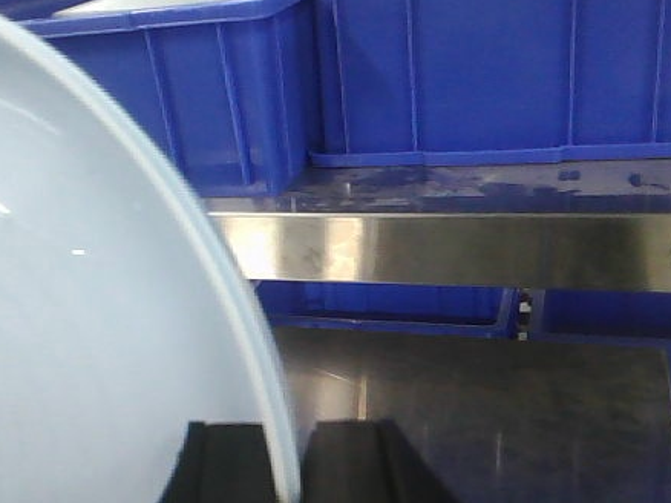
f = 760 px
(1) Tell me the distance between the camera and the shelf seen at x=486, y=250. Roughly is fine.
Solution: 56 cm
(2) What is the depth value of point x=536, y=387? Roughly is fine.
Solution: 54 cm
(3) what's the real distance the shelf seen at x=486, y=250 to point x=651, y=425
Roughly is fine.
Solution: 16 cm
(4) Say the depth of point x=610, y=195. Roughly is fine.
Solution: 55 cm
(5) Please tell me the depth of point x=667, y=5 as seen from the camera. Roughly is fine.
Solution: 64 cm
